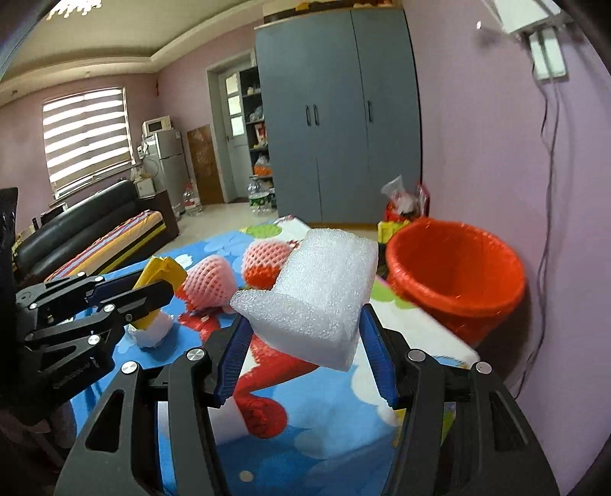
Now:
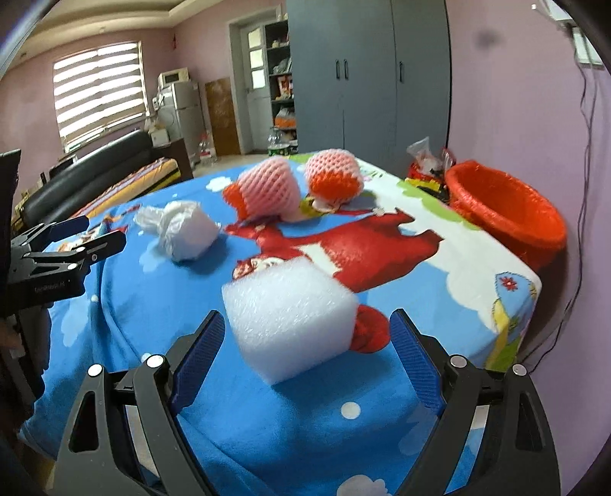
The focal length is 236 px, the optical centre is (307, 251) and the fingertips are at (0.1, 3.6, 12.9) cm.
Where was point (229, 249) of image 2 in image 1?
[180, 339]
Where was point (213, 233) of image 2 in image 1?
[167, 325]
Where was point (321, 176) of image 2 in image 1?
[252, 271]
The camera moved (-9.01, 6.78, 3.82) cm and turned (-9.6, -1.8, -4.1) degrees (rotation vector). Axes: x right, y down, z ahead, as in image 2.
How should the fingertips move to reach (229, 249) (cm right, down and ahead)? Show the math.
In image 1: (180, 339)
Lens distortion: too large to triangulate
Depth by eye: about 27.3 cm
Right of the camera: about -9.5 cm
Down from the camera: about -0.2 cm
From the fingertips = (right, down, depth) - fingertips = (-9.5, -0.2, 27.3) - (0.1, 3.6, 12.9) = (-9.6, -3.8, 14.4) cm
Between the fingers? no
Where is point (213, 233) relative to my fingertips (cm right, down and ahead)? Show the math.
In image 1: (167, 325)
Lens distortion: too large to triangulate
Depth by eye: about 26.9 cm
Right of the camera: about -11.5 cm
Down from the camera: about -2.2 cm
From the fingertips = (right, down, depth) - fingertips = (-11.5, -2.2, 26.9) - (0.1, 3.6, 12.9) = (-11.6, -5.8, 14.0) cm
Between the fingers? no
